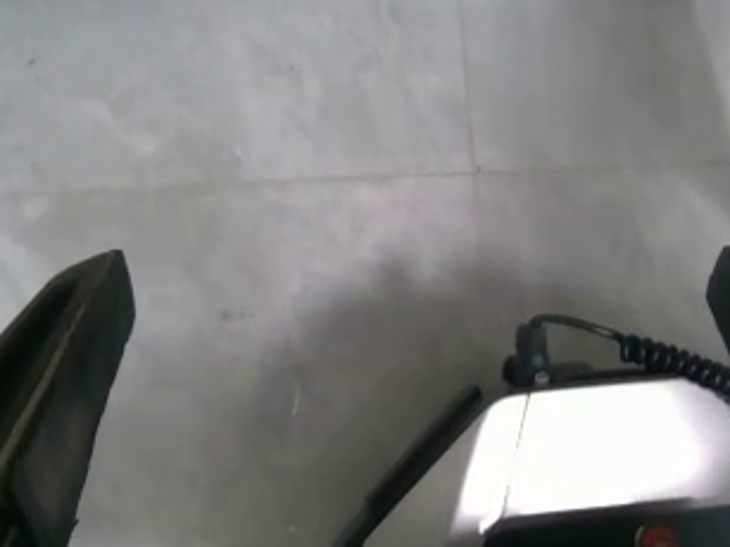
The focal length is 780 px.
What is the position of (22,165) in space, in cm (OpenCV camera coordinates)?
(-34.4, -10.8, 78.1)

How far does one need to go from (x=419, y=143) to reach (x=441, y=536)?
432 mm

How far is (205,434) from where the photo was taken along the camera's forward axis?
0.784 meters

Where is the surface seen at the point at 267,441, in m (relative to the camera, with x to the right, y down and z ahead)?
(-0.101, 0.173, 0.789)

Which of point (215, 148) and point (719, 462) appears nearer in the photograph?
point (719, 462)

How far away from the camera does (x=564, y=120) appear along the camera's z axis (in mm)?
842

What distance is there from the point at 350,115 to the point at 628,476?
1.517ft

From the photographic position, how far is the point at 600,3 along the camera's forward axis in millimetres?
860

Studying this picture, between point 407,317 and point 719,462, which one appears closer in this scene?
point 719,462

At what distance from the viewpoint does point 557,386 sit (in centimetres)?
53.9

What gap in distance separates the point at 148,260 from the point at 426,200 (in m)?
0.292

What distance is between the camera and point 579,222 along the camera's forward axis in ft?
2.729

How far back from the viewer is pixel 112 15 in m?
0.801

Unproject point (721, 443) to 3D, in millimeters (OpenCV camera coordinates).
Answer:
(257, 123, 550)

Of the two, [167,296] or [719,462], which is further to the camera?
[167,296]

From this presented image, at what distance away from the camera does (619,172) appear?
84.1 centimetres

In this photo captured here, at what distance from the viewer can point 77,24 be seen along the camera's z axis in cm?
79.6

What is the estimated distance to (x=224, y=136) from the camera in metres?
0.806

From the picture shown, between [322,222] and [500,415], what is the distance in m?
0.344

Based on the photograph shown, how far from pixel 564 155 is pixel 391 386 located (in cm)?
30.9

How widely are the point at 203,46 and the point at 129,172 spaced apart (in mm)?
151
